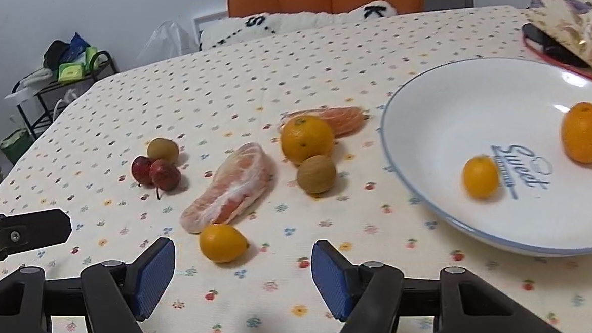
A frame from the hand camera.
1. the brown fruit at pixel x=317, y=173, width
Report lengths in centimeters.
Around 2.8 centimeters
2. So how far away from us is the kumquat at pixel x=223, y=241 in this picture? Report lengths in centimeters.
Around 22.0 centimeters
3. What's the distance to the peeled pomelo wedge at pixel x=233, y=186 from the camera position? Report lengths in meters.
Around 0.257 meters
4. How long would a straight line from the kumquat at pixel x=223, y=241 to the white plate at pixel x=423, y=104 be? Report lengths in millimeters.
Around 176 millimeters
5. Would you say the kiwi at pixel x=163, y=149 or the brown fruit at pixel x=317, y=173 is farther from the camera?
The kiwi
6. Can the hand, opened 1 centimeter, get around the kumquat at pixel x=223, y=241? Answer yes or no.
No
